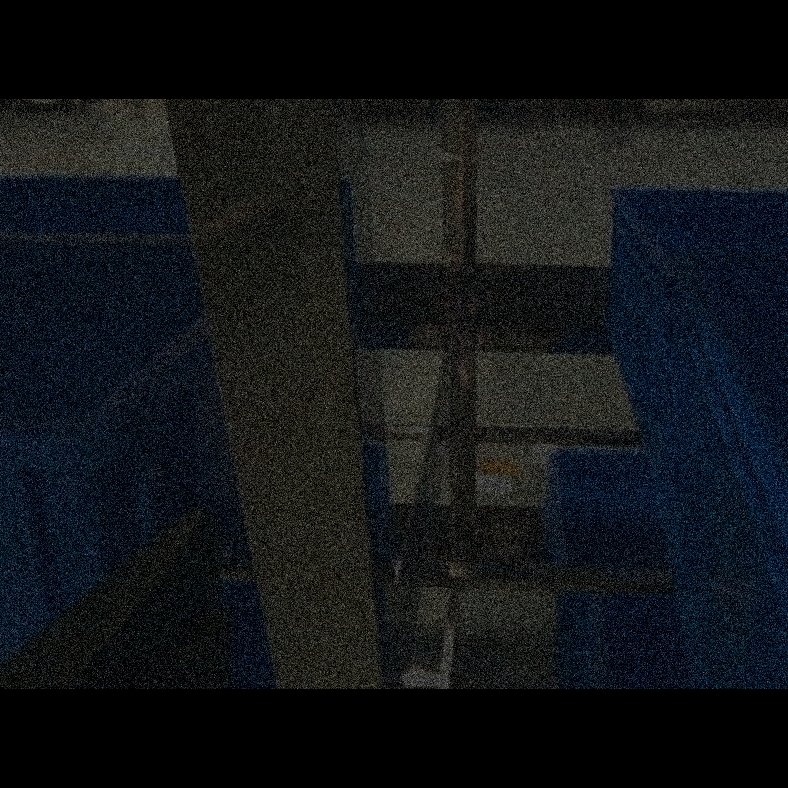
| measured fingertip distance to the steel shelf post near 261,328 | 13.2 centimetres |
